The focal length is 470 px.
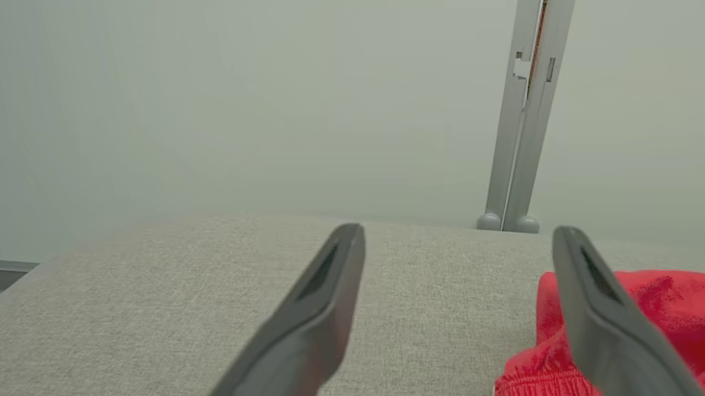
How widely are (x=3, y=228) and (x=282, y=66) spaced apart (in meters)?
0.590

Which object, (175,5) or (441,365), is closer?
(441,365)

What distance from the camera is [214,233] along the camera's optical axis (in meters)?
0.461

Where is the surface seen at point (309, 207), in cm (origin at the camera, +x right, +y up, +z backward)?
(-6.9, -1.5, -81.1)

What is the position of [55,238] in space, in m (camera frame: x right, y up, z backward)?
(-0.510, -0.073, -0.911)

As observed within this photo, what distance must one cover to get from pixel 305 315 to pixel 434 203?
0.711 metres

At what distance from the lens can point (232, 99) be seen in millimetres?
755

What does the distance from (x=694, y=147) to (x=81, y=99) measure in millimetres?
955

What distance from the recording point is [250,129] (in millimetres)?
771

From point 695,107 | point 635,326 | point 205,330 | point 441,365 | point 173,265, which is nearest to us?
point 635,326

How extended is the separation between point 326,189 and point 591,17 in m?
0.479

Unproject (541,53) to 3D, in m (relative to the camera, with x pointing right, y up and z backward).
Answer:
(0.273, 0.212, -0.652)

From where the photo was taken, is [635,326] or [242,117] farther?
[242,117]

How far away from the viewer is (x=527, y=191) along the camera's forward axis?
74.3cm

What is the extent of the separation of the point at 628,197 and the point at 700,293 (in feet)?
1.924

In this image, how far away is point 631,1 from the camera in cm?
60.0

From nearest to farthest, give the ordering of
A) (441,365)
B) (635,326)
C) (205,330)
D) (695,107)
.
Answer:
(635,326) → (441,365) → (205,330) → (695,107)

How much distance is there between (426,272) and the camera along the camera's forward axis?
38.3 centimetres

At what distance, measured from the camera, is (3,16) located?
0.754 m

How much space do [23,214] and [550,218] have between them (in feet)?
2.951

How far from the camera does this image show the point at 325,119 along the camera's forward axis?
74.5cm

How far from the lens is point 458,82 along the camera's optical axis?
2.262 feet

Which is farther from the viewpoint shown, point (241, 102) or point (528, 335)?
point (241, 102)
